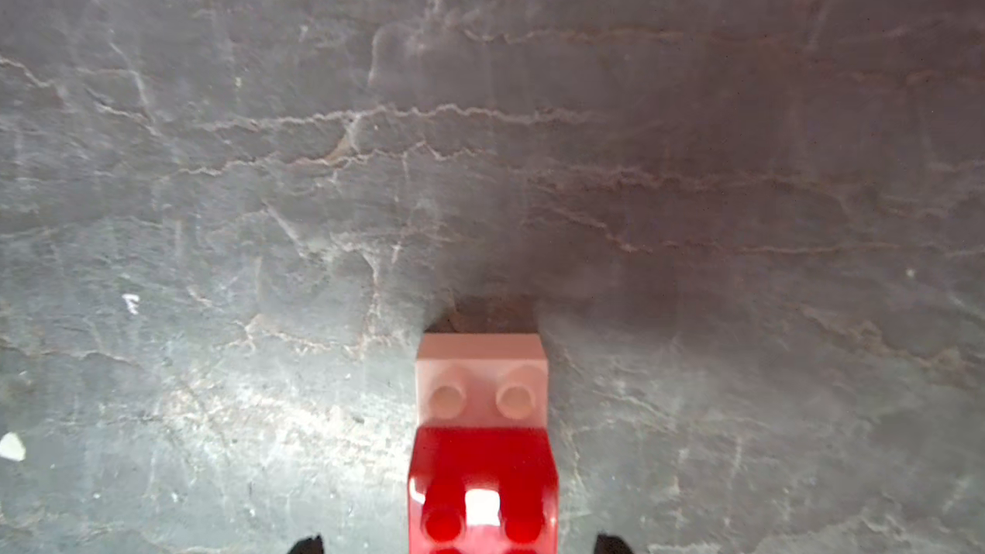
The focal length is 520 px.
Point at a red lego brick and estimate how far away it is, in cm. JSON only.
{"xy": [483, 475], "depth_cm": 11.1}
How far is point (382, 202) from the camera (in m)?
0.136
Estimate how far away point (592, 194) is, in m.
0.134
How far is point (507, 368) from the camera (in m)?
0.124
